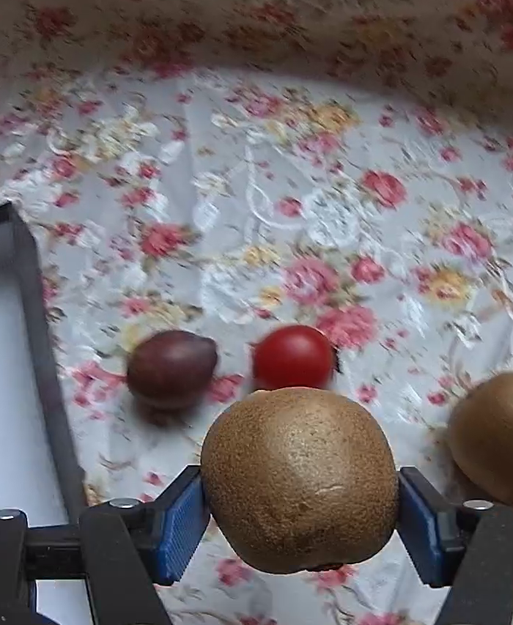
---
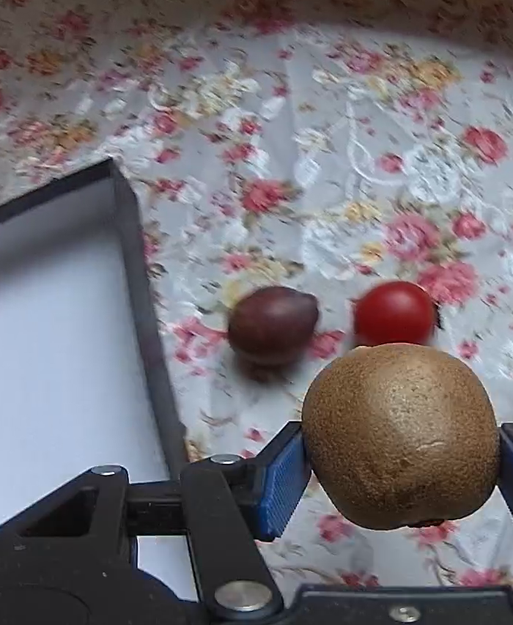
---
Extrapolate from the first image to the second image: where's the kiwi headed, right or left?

right

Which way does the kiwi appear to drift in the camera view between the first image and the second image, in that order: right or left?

right

